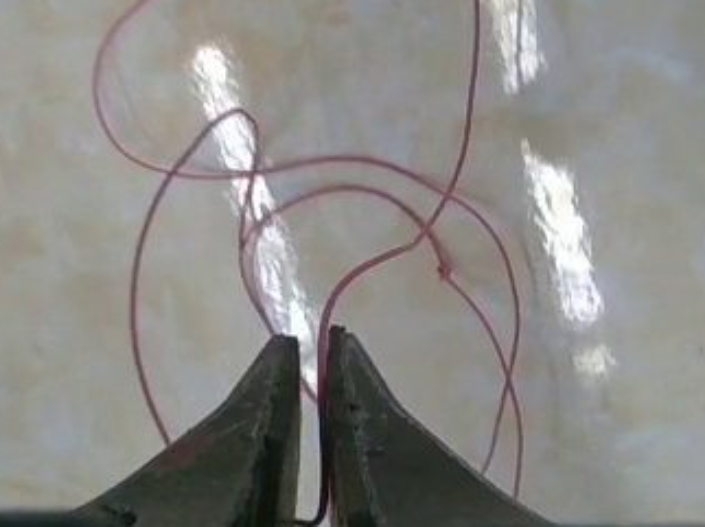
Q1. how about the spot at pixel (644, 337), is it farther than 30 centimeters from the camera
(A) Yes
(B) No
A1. B

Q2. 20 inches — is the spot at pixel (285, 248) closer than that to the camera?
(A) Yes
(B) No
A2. A

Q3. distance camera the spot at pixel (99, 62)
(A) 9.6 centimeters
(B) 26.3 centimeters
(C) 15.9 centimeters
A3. B

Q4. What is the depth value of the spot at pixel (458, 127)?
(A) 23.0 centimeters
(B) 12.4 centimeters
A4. A

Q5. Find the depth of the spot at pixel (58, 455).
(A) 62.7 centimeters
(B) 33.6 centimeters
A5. B

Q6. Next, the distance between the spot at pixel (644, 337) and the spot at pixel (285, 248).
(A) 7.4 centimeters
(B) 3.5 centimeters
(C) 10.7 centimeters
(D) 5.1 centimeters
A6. C

